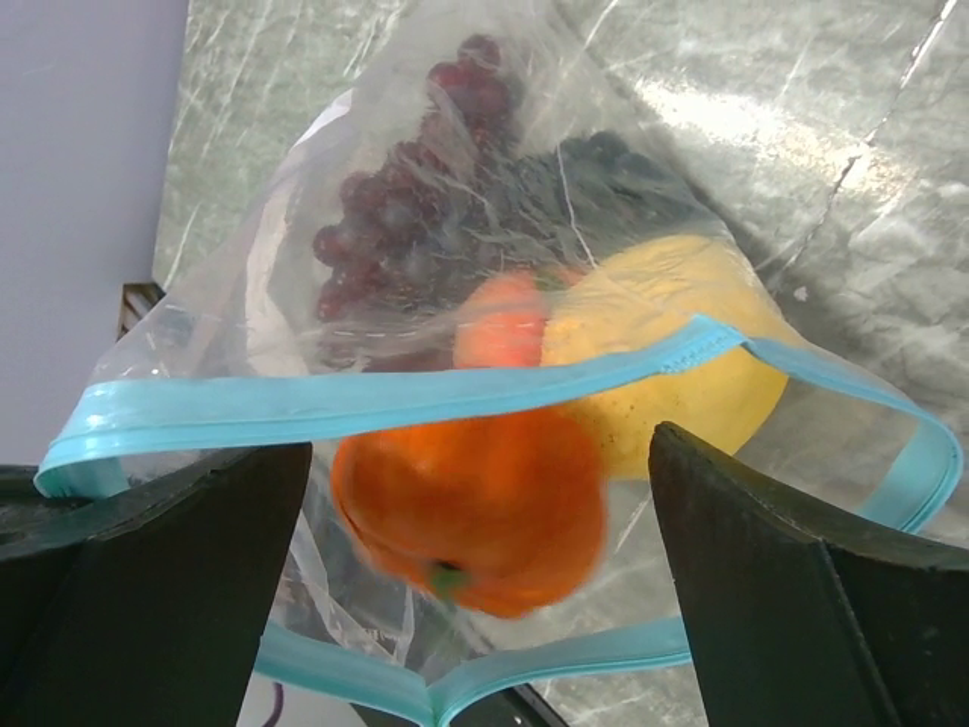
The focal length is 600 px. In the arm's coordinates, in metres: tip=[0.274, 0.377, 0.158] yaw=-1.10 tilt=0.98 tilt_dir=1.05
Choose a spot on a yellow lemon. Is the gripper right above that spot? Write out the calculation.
Yellow lemon: at (621, 415)
Spot straight below the gripper: (693, 376)
Gap right in the image ≈ 0.020 m (as if seen from straight overhead; perspective puts the point's pixel left of the landing spot)
Gap up in the image ≈ 0.001 m
Image right, in the arm's axes = (cos(yaw), sin(yaw)) = (cos(-1.10), sin(-1.10)) = (0.454, -0.891)
Image up, in the arm's axes = (-sin(yaw), cos(yaw)) = (0.891, 0.454)
Move = gap right × image right + gap up × image up = 0.020 × (0.454, -0.891) + 0.001 × (0.891, 0.454) = (0.010, -0.017) m
Goal = tip + move = (0.274, 0.377) + (0.010, -0.017) = (0.284, 0.360) m
Length of the move = √(0.010² + (-0.017)²) = 0.01972 m
Lined up (within 0.02 m)? 0.01972 < 0.02, so yes
